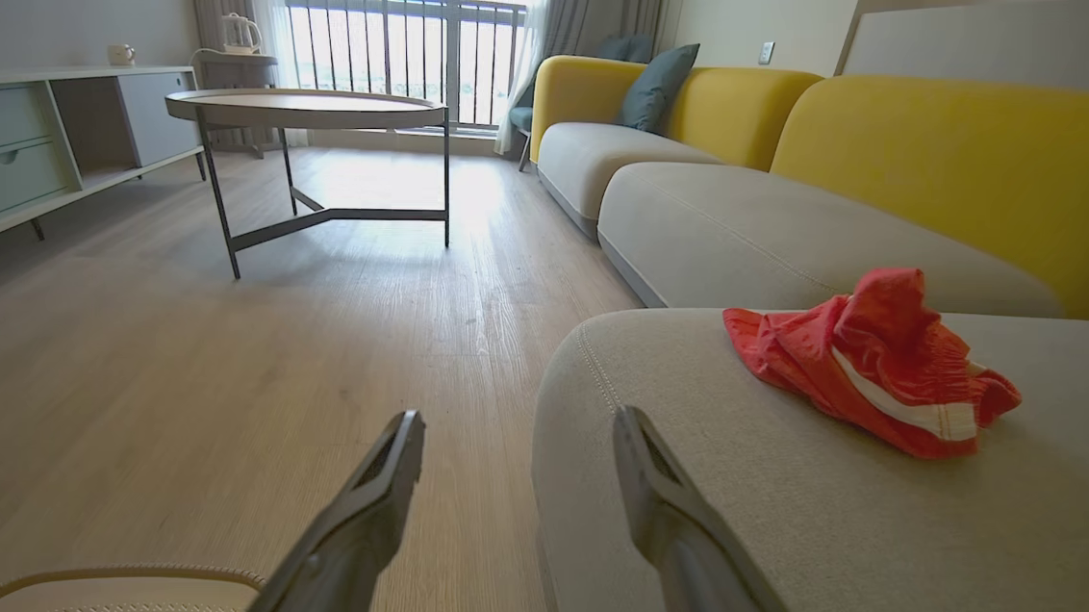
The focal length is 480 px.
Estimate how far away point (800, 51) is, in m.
1.909
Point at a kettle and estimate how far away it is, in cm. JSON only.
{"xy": [242, 37], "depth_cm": 280.4}
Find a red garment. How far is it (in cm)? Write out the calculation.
Location: (863, 352)
Opposite edges: (840, 419), (916, 270)
Size in pixels = sqrt((916 - 840)**2 + (419 - 270)**2) = 167 px
Actual size ~ 10.7 cm
Distance = focal length * actual size / size in pixels = 480 * 10.7 / 167 = 30.8 cm
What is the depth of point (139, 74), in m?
1.744
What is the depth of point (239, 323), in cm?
117.3
